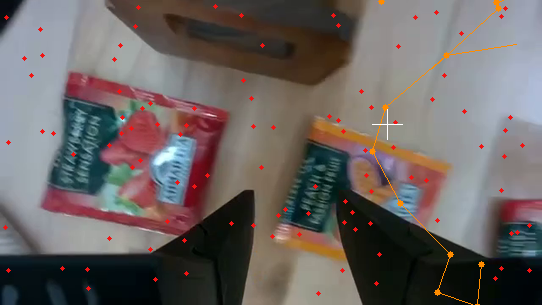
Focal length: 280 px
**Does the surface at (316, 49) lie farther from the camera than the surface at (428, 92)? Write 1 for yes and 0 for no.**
0

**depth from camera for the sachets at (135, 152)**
5.1 inches

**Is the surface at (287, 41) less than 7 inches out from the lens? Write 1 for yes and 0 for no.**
1

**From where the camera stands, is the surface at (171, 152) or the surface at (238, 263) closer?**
the surface at (238, 263)

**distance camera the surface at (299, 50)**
3.5 inches

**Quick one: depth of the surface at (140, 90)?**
5.1 inches

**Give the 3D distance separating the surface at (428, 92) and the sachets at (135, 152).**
5.9 inches

